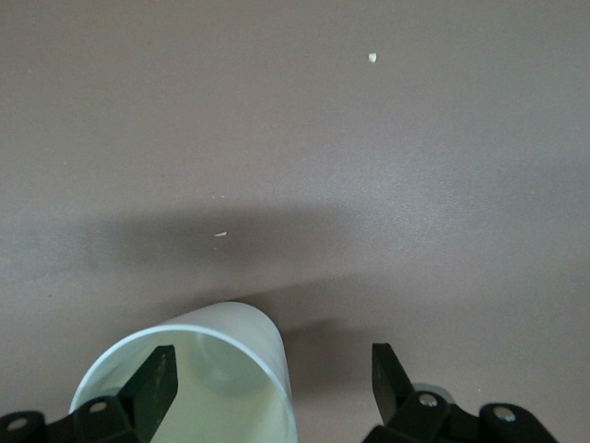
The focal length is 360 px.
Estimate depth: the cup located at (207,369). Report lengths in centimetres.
Approximately 19.7 cm.
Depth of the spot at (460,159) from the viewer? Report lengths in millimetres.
Approximately 193 mm.
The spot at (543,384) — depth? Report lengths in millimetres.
Approximately 191 mm.
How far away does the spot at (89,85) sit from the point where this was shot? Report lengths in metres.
Approximately 0.200 m.
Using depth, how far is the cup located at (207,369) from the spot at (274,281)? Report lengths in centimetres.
Approximately 6.2 cm.
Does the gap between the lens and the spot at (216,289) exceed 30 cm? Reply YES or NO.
NO.
